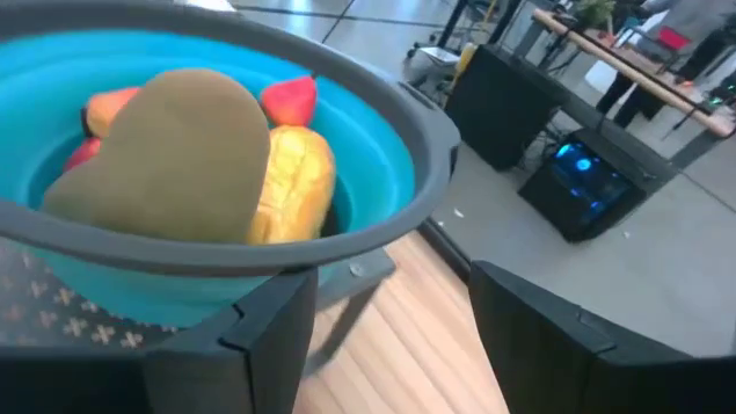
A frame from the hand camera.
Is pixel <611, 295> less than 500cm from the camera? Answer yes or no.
Yes
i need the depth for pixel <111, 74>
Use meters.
0.19m
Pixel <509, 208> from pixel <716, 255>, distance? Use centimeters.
204cm
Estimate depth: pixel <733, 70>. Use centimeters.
231cm
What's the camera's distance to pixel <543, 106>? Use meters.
2.16m
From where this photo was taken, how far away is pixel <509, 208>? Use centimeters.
228cm
